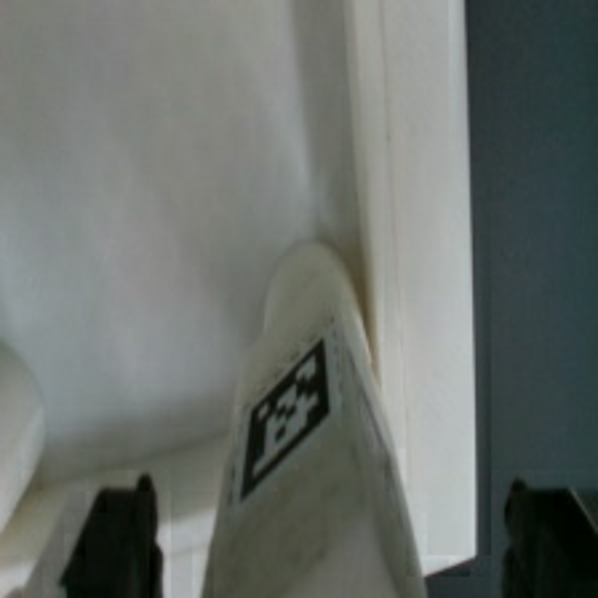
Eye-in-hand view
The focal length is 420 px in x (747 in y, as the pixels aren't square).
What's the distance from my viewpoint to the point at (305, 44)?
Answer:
131 millimeters
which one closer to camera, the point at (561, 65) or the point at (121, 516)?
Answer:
The point at (121, 516)
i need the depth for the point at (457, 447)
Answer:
130 millimeters
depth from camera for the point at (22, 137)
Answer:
135 millimeters
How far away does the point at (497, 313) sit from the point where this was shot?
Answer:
152 millimeters
